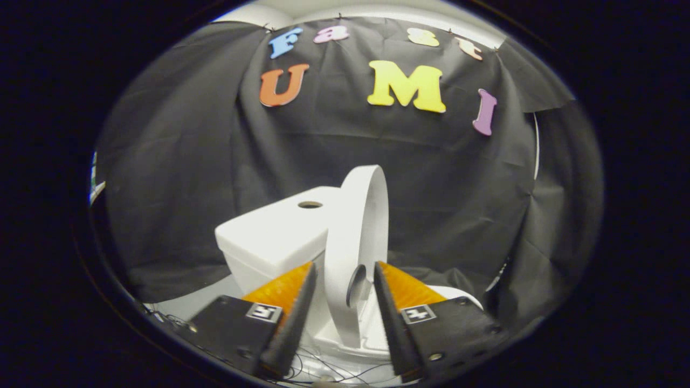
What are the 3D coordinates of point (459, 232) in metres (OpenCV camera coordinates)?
(0.690, 0.263, 0.917)

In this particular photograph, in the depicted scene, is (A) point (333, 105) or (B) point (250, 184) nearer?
(A) point (333, 105)

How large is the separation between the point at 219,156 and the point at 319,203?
0.885 meters

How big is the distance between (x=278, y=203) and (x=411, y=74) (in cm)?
93.3

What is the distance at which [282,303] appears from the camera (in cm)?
7.8

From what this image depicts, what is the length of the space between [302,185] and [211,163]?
1.957ft

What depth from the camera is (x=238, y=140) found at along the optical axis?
0.878m

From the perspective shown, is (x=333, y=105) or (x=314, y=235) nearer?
(x=314, y=235)

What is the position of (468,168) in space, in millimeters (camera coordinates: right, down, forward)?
(664, -176, 792)

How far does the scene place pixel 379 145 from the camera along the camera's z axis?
2.800 ft

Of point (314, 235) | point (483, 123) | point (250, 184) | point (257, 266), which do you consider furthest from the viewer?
point (250, 184)

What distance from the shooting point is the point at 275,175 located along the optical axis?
95.2 cm

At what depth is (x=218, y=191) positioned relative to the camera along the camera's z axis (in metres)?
0.836

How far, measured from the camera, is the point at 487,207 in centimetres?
81.1

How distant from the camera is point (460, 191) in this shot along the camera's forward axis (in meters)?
0.852

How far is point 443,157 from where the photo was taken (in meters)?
0.810

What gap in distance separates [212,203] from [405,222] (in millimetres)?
1190
